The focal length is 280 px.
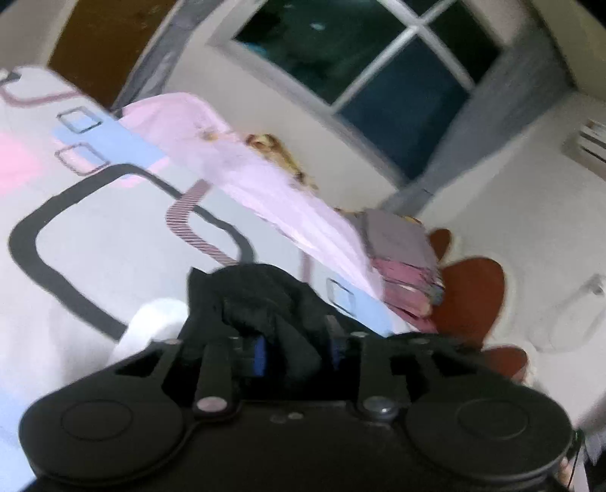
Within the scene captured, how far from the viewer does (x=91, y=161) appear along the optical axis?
0.27 metres

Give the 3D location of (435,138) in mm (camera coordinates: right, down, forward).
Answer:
(984, -823, 1694)

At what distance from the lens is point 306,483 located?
3.8 centimetres

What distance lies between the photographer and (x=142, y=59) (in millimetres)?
1132

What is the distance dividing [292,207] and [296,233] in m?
0.09

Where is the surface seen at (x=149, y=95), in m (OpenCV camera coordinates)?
(-0.844, -0.922, 1.274)

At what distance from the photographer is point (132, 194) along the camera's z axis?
297 millimetres

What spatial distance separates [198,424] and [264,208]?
56.3 centimetres

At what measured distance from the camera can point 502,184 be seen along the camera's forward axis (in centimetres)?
166.3

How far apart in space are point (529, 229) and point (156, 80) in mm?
2416

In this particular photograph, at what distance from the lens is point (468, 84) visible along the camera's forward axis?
1.43m

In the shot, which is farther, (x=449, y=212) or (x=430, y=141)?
(x=449, y=212)

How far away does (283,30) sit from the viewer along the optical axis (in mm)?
1296

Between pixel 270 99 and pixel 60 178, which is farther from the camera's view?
pixel 270 99

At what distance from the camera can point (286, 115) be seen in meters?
1.57

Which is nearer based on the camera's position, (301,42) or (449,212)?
(301,42)

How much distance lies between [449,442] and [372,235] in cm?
161.8

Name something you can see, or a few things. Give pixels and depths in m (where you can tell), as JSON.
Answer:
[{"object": "pink blanket", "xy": [264, 181], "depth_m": 0.668}, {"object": "black padded jacket", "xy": [264, 298]}, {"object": "patterned bed cover", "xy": [76, 265], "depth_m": 0.191}, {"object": "brown door", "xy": [102, 45]}, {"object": "red-brown headboard", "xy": [470, 295], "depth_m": 1.443}]
